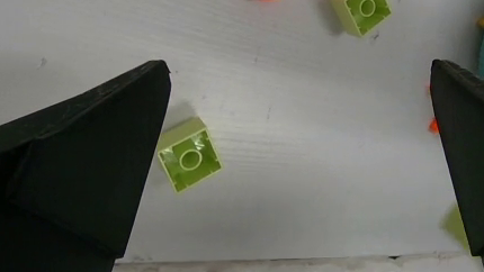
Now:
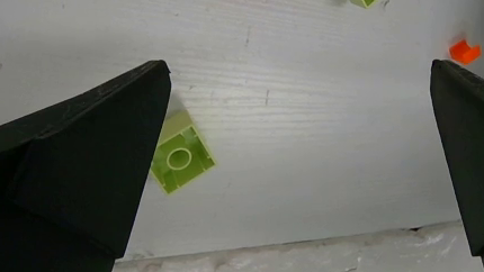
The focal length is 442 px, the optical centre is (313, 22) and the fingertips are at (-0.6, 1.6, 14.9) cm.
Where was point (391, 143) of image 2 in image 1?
[378, 166]
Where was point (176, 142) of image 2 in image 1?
[187, 144]
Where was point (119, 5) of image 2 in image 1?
[152, 18]
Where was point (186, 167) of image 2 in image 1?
[197, 168]
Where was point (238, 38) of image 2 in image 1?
[248, 56]
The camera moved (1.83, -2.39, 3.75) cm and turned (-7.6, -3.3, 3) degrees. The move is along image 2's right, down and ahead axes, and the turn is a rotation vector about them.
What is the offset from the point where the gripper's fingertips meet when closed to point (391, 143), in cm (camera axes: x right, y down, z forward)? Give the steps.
In image 1: (378, 166)
Lens distortion: small
Corrected for the turn = (378, 166) rotated by (7.6, 3.3, -3) degrees = (407, 101)
Disparity in y = 101 - 143 = -42 px
Pixels from centre = 101 - 22 = 79 px
Depth = (focal length × move down - pixels from centre × move ahead) / disparity = (442 × (-2.39) - 79 × 3.75) / (-42) = (-1056.38 - 296.25) / (-42) = -1352.63 / (-42) = 32.2 cm
Right of the camera = (x - centre x) × depth / focal length = (391 - 313) × 32.2 / 442 = 5.7 cm
Down from the camera = (y - centre y) × depth / focal length = (143 - 22) × 32.2 / 442 = 8.8 cm
Offset = (right, down, depth) - fingertips = (5.7, 8.8, 32.2) - (-0.6, 1.6, 14.9) = (6.3, 7.2, 17.3) cm
If I closed now, would that point be between the fingertips? no
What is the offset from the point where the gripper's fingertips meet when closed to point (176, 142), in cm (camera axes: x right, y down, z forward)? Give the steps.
In image 1: (187, 144)
Lens distortion: small
Corrected for the turn = (187, 144) rotated by (7.6, 3.3, -3) degrees = (222, 87)
Disparity in y = 87 - 142 = -55 px
Pixels from centre = 87 - 22 = 65 px
Depth = (focal length × move down - pixels from centre × move ahead) / disparity = (442 × (-2.39) - 65 × 3.75) / (-55) = (-1056.38 - 243.75) / (-55) = -1300.13 / (-55) = 23.6 cm
Right of the camera = (x - centre x) × depth / focal length = (176 - 313) × 23.6 / 442 = -7.3 cm
Down from the camera = (y - centre y) × depth / focal length = (142 - 22) × 23.6 / 442 = 6.4 cm
Offset = (right, down, depth) - fingertips = (-7.3, 6.4, 23.6) - (-0.6, 1.6, 14.9) = (-6.7, 4.8, 8.7) cm
If I closed now, would that point be between the fingertips? no
